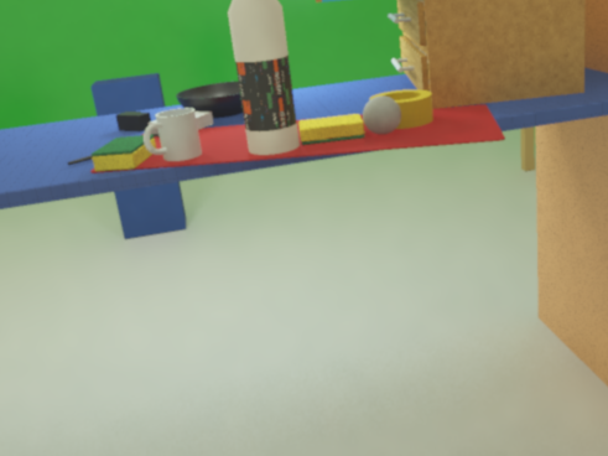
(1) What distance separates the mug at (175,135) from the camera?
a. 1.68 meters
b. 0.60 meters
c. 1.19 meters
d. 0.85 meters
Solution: c.
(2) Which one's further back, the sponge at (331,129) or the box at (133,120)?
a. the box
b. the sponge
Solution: a.
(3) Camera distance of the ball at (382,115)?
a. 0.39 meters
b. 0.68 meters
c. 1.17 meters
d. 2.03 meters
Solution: c.
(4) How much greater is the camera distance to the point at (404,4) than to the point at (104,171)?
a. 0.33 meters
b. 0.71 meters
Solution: a.
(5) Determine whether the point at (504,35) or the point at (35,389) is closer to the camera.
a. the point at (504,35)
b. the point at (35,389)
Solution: a.
